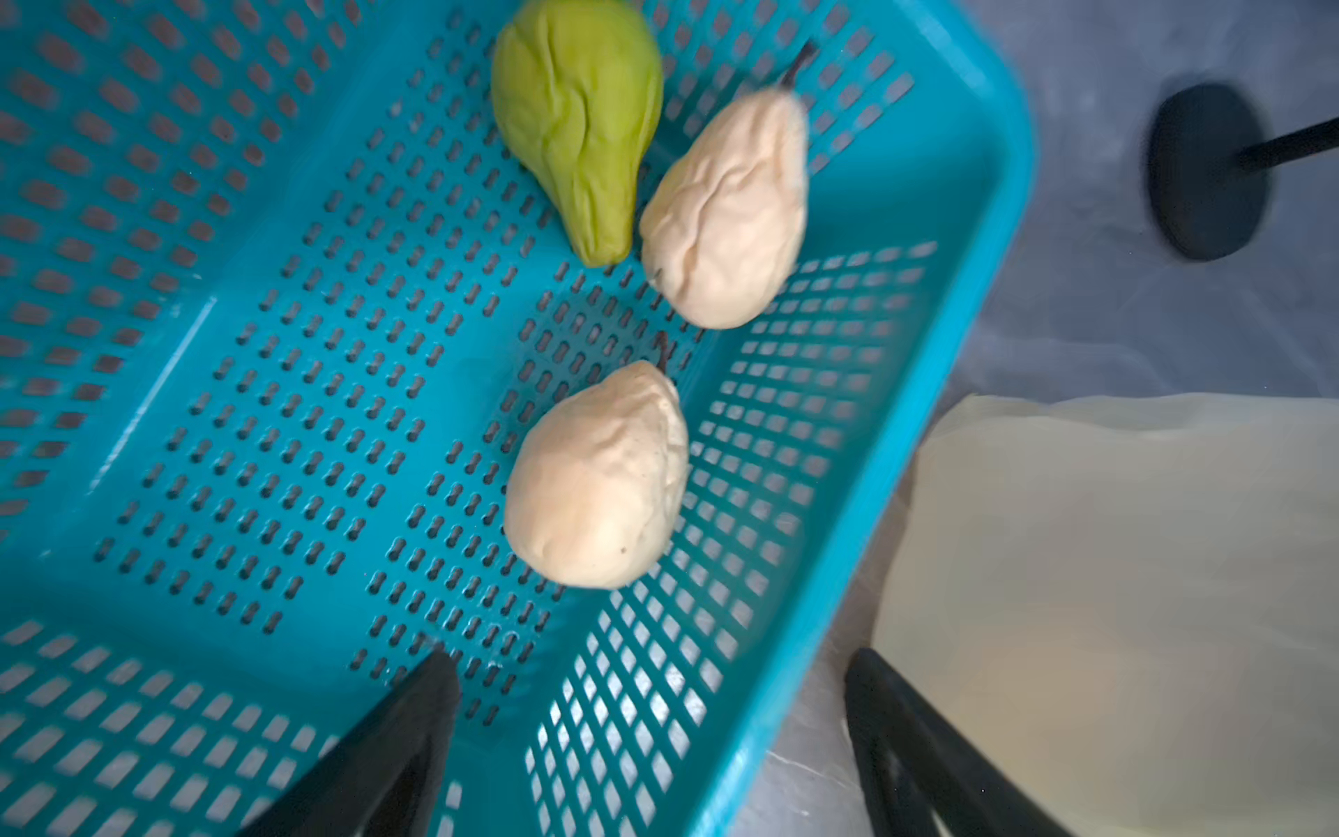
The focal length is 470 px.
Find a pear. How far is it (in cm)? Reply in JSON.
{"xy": [579, 79], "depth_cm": 15.8}
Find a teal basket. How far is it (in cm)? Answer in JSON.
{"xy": [304, 312], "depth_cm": 19.1}
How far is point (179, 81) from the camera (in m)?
0.138
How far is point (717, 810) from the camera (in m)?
0.135
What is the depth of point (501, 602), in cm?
21.7
